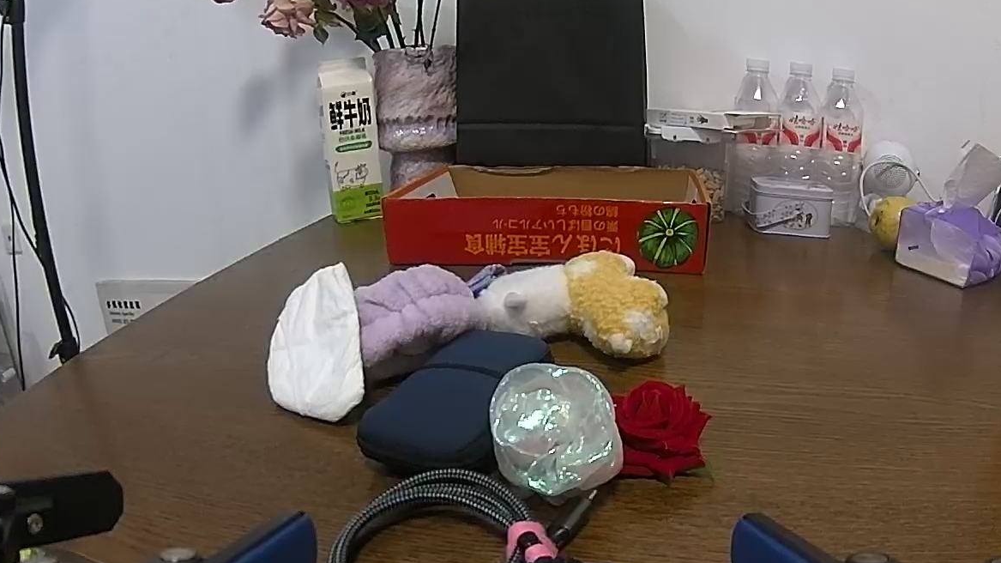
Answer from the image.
<question>If a pointer landed on the navy pouch when it was meant for the red rose located at [660, 426], which direction would correct it, left or right?</question>
<answer>right</answer>
<question>Tallying items from right to left across the image, does the navy pouch get tallied before the red rose located at [660, 426]?</question>
<answer>no</answer>
